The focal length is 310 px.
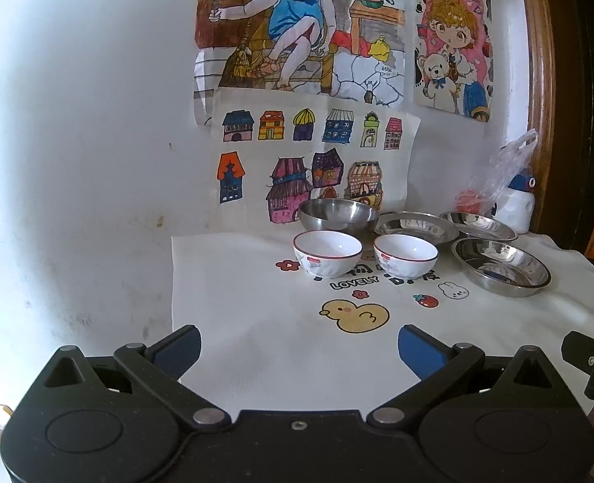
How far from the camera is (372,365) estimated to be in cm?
24.5

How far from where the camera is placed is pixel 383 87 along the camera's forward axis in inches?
19.86

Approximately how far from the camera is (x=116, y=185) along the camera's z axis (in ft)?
1.390

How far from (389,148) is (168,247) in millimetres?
446

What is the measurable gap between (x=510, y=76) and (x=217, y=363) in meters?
0.910

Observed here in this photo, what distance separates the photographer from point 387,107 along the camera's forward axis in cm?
52.1

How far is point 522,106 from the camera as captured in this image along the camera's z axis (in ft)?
1.893

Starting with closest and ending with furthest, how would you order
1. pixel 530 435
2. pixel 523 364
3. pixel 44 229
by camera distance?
pixel 530 435 → pixel 523 364 → pixel 44 229

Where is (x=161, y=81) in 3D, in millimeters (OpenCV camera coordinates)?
(-206, -245, 389)

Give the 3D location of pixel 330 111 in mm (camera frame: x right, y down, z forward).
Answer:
(56, -222, 488)

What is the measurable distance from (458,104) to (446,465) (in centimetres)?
71.7

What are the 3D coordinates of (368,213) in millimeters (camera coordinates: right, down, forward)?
(119, -47, 498)

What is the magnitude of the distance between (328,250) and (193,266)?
18.7cm

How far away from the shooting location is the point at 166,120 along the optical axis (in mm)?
415

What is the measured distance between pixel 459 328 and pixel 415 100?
451 mm

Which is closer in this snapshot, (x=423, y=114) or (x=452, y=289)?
(x=452, y=289)

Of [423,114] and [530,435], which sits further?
[423,114]

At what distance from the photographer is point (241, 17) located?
380 mm

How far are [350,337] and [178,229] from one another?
1.120 ft

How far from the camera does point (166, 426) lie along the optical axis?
0.051m

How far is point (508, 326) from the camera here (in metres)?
0.285

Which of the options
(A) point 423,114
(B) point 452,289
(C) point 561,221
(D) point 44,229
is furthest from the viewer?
(C) point 561,221

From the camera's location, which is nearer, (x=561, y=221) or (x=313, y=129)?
(x=313, y=129)
